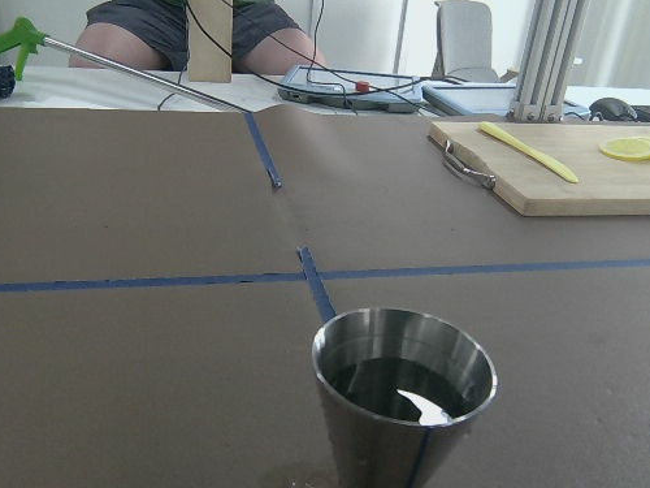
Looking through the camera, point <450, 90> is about 131.8cm away.
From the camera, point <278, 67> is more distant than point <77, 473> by 126.0cm.
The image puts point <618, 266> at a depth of 47.3cm.
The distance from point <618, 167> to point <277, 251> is 40.4cm.
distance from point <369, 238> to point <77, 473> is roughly 28.2cm
